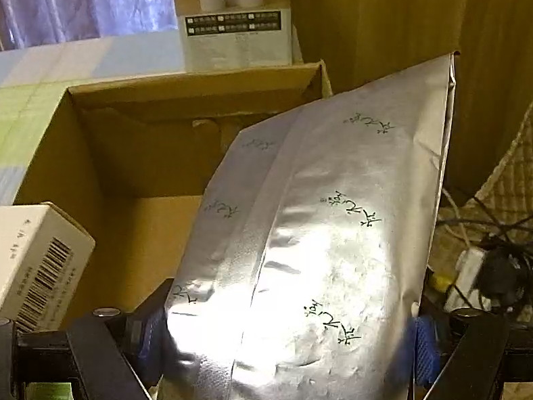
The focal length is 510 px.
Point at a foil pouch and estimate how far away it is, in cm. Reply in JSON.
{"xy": [301, 272], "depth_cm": 11.1}
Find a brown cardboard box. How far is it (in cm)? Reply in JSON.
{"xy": [128, 156], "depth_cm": 42.6}
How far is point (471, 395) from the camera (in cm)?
6.5
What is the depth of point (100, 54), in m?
0.679
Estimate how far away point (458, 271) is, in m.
0.732
